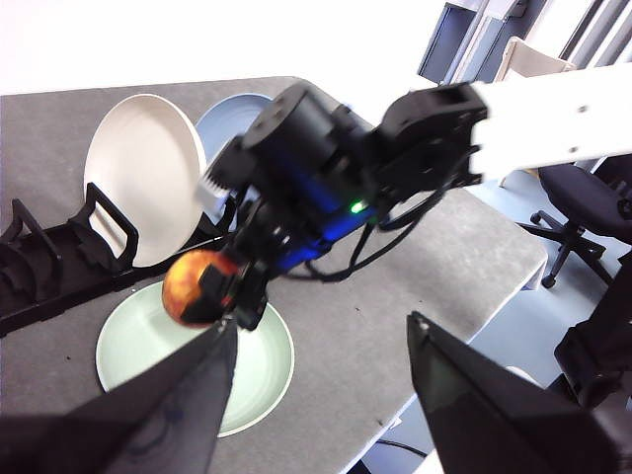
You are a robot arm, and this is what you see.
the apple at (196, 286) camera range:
325 millimetres
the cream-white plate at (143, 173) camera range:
553 millimetres
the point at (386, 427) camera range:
499 millimetres
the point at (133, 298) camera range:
497 millimetres
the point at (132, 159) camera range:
559 millimetres
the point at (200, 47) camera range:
945 millimetres
